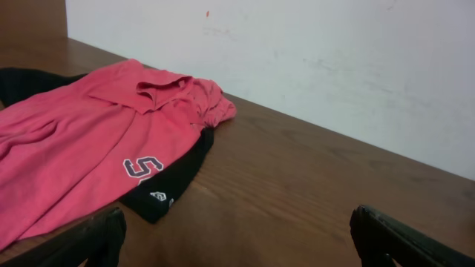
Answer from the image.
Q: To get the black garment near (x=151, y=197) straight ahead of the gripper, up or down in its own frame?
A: It's down.
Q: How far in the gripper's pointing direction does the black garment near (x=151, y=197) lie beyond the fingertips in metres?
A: The black garment near (x=151, y=197): 0.148 meters.
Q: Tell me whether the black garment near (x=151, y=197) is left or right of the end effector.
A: Left for the black garment near (x=151, y=197).
